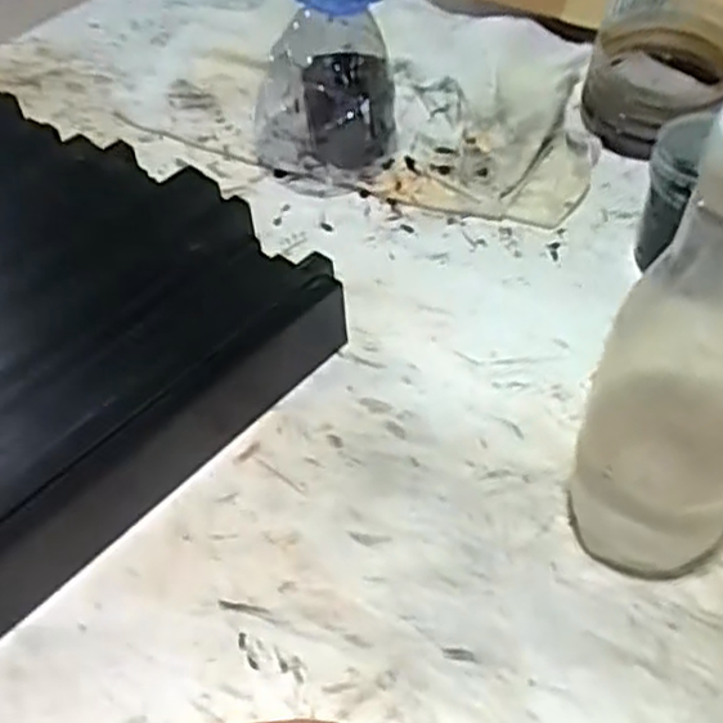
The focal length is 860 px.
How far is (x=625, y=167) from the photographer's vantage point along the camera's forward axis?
623 millimetres

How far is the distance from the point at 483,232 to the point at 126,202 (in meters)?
0.240

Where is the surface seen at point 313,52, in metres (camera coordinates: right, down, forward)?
(-0.034, -0.218, 0.613)

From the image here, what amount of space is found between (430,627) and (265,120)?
42.0 cm

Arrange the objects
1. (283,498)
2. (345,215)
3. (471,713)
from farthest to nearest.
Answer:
(345,215), (283,498), (471,713)

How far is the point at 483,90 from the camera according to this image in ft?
2.199

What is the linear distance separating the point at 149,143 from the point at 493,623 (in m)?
0.476

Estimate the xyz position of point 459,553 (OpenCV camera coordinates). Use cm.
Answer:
(4.9, 9.5, 42.7)

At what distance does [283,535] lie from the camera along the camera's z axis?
44.1 cm

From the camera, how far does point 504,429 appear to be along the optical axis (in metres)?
0.478

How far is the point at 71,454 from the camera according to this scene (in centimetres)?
42.2

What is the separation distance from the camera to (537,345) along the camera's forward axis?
20.33 inches

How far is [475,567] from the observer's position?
1.388 feet

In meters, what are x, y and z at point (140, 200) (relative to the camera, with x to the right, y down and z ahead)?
(-0.148, -0.108, 0.576)

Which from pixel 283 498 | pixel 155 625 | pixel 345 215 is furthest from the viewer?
pixel 345 215

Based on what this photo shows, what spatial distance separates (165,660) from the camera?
40.1 cm

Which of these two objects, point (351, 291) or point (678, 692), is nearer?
point (678, 692)

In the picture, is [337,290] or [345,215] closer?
[337,290]

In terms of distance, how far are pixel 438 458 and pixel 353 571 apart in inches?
3.17

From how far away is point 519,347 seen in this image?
516 mm

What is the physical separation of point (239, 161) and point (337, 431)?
279 mm

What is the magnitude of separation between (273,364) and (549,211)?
0.234 m

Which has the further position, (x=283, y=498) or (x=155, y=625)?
(x=283, y=498)
